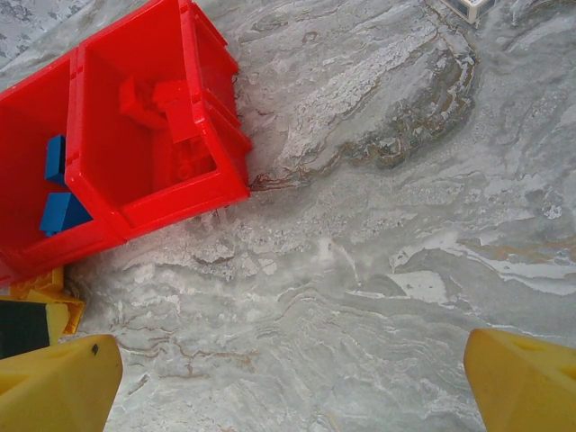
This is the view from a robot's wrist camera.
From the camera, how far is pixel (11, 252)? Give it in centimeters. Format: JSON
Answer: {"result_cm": 31.6}
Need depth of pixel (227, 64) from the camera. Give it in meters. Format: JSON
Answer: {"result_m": 0.318}
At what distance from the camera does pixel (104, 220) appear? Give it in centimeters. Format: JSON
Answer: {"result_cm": 28.2}
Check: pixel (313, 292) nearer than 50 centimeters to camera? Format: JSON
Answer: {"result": true}
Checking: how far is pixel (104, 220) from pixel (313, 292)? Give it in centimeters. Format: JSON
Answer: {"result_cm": 17.6}
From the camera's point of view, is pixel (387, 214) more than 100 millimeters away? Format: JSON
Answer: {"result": true}
